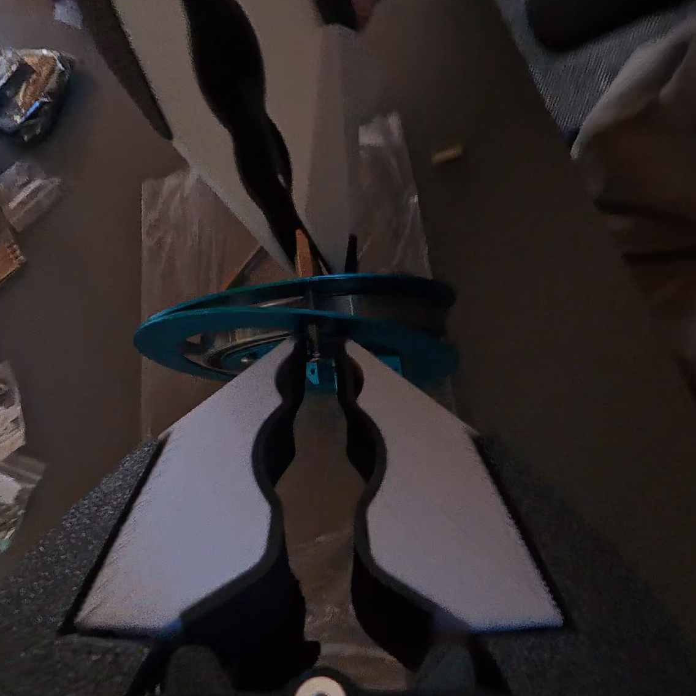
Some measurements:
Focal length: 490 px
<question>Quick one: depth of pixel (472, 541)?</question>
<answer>7.3 cm</answer>
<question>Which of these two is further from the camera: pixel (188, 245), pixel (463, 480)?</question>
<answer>pixel (188, 245)</answer>
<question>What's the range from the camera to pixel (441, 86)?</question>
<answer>28.3 cm</answer>
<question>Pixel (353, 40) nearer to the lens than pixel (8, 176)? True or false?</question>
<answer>true</answer>
